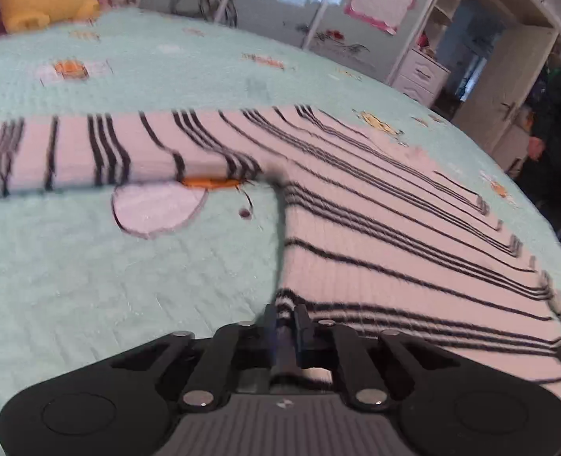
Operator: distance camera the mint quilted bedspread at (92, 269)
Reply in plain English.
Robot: The camera is 0.135 meters from the mint quilted bedspread at (92, 269).
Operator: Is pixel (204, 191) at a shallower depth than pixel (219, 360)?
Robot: nope
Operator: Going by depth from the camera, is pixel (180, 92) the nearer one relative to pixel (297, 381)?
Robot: nope
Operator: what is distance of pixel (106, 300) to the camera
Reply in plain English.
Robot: It's about 0.126 meters away.
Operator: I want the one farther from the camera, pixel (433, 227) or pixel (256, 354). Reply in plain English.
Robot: Pixel (433, 227) is deeper.
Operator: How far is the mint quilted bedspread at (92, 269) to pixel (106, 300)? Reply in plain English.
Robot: Roughly 0.022 meters.
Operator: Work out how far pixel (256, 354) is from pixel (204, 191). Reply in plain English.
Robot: Estimated: 0.148 meters.
